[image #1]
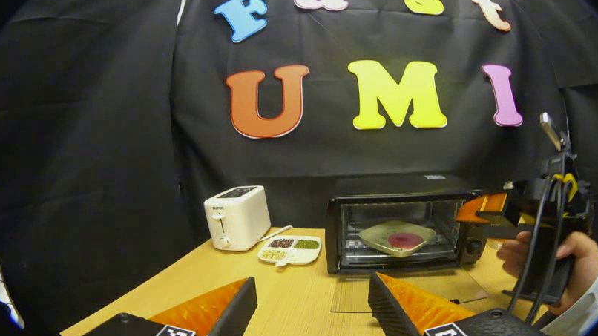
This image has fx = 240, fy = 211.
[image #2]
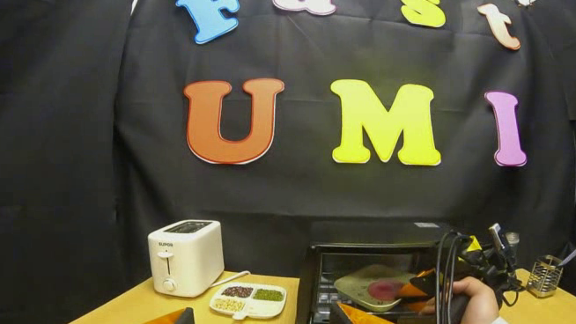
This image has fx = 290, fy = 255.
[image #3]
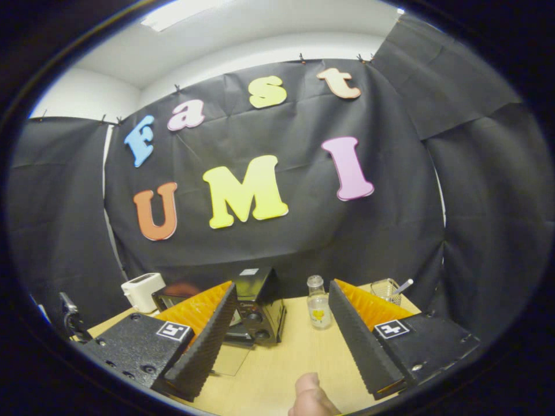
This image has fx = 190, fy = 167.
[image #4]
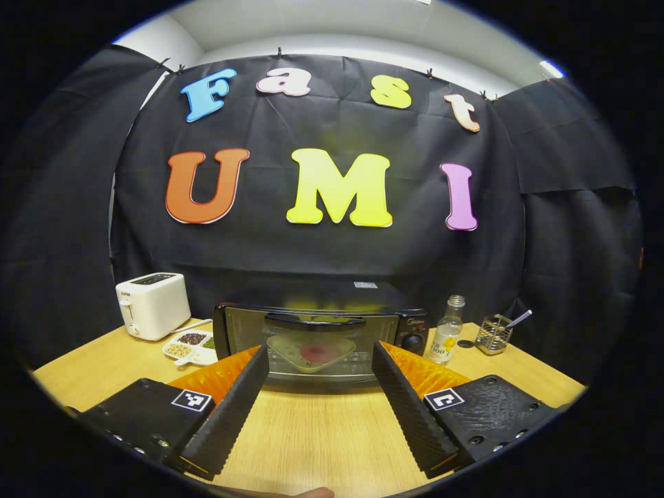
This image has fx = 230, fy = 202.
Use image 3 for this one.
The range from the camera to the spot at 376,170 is 28.2in.
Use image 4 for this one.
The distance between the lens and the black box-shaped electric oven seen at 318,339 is 11.7in.
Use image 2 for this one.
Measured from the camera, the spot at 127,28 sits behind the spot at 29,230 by 11.4in.
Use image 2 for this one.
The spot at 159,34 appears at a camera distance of 31.5in.
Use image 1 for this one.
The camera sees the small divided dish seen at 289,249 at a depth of 21.5in.
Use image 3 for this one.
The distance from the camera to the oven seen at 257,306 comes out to 13.7in.
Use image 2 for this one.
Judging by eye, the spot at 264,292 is 21.0in from the camera.
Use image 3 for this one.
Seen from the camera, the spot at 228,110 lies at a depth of 32.6in.
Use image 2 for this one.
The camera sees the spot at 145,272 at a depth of 29.9in.
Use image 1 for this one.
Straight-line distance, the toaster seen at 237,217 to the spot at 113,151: 18.5in.
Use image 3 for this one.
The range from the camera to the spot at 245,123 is 32.0in.
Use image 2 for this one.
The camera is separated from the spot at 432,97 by 31.4in.
